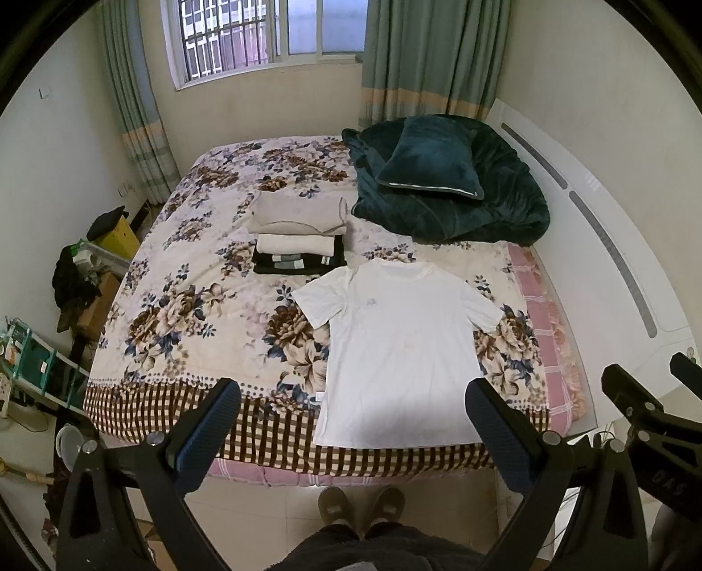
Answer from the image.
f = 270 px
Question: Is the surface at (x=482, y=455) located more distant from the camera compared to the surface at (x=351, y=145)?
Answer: no

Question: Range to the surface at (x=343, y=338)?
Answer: 64.6 centimeters

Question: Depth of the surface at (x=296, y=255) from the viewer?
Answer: 72.1 centimeters

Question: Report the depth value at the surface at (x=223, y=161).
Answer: 118.7 centimeters

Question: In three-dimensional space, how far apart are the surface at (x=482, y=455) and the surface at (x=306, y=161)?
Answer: 125.2 centimeters

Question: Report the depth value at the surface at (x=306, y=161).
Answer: 113.1 centimeters

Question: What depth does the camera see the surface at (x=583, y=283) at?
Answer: 66.2 centimeters

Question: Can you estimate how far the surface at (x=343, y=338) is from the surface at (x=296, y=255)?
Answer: 25.5 centimeters

